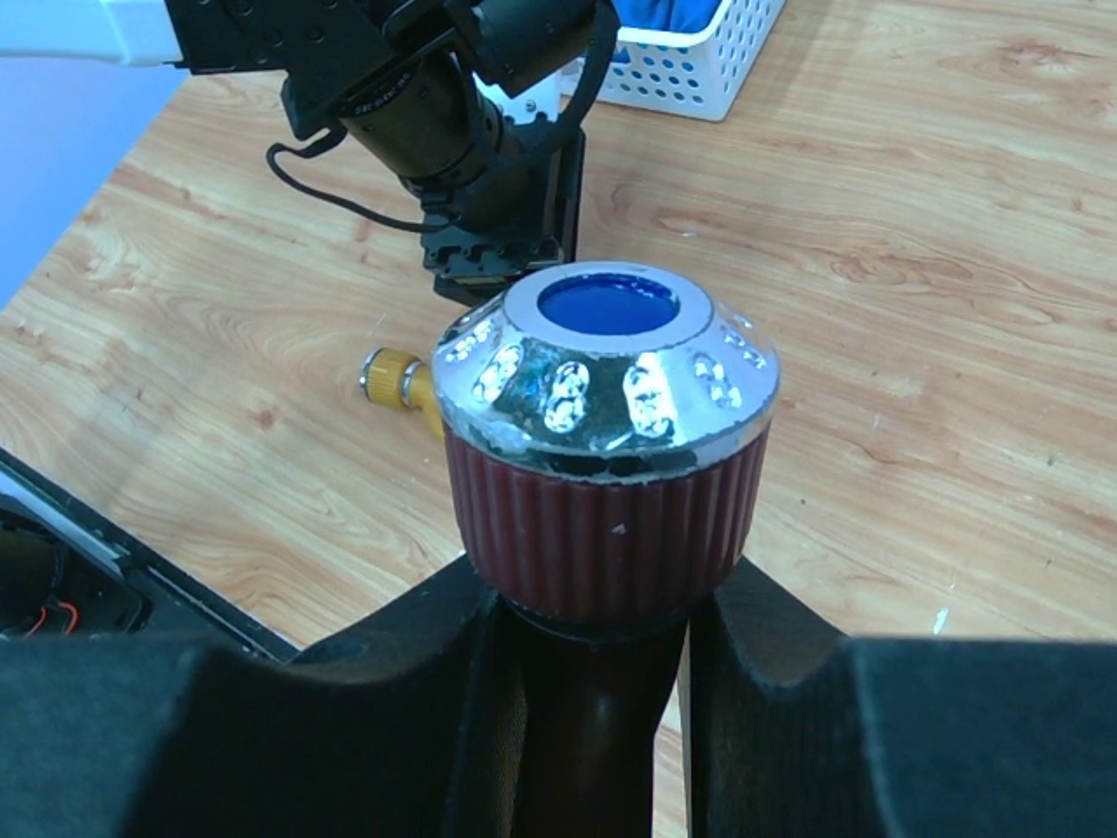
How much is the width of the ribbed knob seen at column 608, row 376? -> 0.035 metres wide.
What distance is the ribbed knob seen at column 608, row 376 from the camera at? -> 0.075 metres from the camera.
